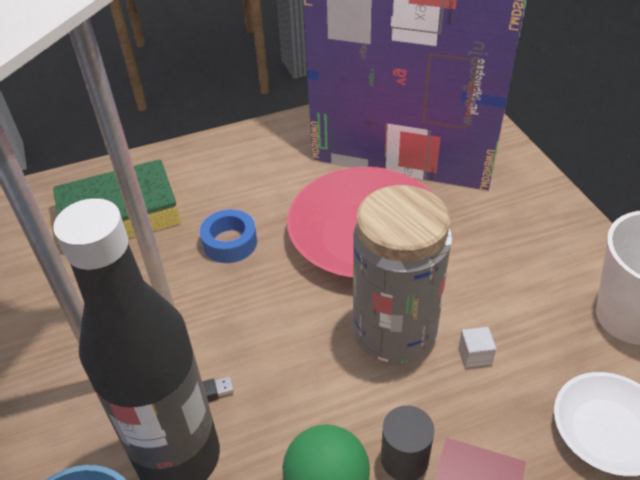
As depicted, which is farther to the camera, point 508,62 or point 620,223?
point 508,62

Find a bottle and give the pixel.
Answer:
(137, 351)

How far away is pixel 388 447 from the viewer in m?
0.445

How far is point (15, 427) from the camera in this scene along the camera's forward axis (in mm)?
504

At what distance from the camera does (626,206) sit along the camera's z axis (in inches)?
68.74

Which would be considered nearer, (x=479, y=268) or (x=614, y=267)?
(x=614, y=267)

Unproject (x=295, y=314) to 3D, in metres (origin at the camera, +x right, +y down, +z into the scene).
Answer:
(-0.020, 0.061, 0.568)

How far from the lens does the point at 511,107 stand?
2053 mm

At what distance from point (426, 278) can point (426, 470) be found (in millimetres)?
133

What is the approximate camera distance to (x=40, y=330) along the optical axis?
0.565m

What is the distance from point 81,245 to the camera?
0.309 meters

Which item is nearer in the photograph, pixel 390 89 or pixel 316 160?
pixel 390 89

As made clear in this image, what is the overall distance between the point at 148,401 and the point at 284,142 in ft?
1.312

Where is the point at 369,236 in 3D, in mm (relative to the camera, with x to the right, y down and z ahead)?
(32, -2, 445)

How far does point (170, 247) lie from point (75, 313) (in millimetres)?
175

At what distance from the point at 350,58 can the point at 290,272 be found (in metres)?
0.195

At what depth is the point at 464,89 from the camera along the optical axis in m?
0.592

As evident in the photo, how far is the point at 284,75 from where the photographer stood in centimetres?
221.3
